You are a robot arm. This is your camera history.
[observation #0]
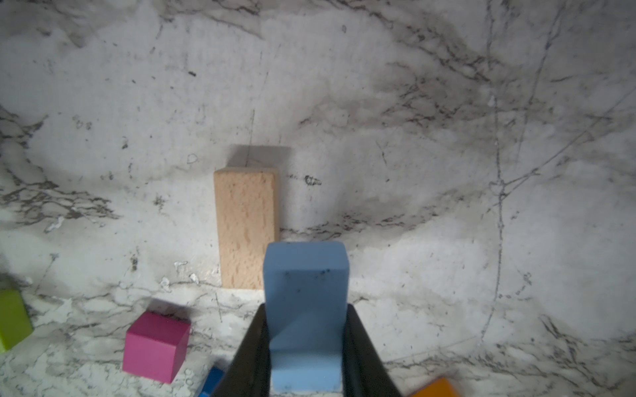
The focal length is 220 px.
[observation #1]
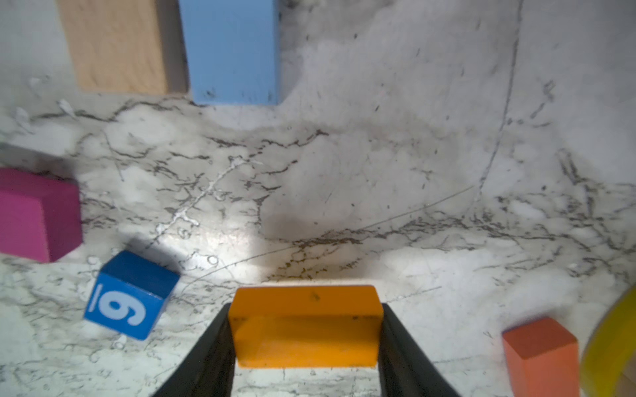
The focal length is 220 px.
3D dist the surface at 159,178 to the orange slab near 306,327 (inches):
3.3
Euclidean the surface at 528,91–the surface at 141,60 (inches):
5.7
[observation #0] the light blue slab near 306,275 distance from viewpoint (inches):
2.8
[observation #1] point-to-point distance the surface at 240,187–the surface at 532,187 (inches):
5.3
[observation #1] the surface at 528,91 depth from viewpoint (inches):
3.6
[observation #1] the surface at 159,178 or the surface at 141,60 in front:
surface at 141,60
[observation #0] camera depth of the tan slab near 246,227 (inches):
4.3
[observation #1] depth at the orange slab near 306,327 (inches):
3.2
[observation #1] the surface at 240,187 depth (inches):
4.0
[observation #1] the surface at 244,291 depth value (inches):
3.6
